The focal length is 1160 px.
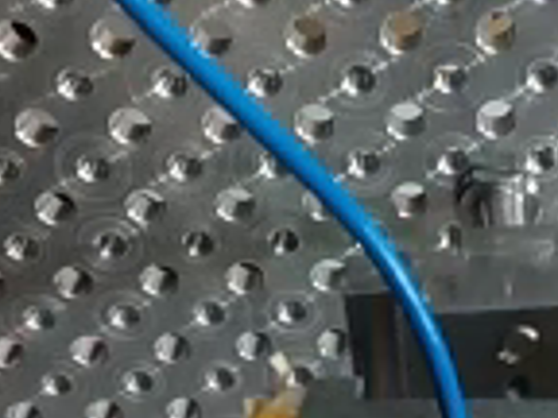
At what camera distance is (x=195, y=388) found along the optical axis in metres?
0.300

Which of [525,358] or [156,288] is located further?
[156,288]

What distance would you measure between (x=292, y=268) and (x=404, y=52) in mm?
61

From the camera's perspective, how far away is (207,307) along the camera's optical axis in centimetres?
29.0

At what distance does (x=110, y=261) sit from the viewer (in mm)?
284

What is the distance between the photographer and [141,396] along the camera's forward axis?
303mm

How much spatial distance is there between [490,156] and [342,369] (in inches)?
2.74

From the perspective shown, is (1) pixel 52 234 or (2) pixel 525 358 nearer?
(2) pixel 525 358

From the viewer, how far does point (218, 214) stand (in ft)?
0.899

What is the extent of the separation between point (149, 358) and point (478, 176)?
3.78 inches

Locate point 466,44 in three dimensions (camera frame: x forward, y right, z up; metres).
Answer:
(0.247, 0.040, 0.035)

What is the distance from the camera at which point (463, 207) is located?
10.32 inches

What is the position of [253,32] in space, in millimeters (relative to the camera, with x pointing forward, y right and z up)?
(252, -5, 37)

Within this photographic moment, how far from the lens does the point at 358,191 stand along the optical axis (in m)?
0.268

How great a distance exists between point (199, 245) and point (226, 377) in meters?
0.040

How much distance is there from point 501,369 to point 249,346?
0.154 m

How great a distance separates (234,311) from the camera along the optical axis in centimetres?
28.7

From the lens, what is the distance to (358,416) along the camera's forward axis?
0.133m

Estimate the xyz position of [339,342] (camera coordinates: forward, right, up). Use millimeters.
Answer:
(289, 15, -33)

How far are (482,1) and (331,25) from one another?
0.105ft
